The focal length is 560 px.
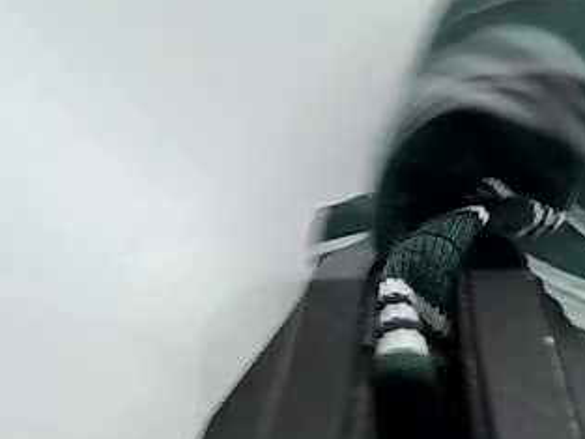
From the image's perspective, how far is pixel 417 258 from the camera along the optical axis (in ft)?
0.235

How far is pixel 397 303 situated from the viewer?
0.069 m

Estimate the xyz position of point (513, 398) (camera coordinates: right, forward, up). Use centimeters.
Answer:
(2.3, 5.6, -1.9)

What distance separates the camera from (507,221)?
80 mm

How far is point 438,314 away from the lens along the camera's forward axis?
70 mm

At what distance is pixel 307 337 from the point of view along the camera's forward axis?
2.57 inches

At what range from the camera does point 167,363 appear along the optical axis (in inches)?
4.41

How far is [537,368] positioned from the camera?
2.28 inches

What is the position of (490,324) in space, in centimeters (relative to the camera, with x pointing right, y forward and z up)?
(2.3, 6.2, -1.2)

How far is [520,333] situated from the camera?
0.061 m

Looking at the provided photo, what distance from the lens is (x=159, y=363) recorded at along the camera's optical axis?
11.2 cm
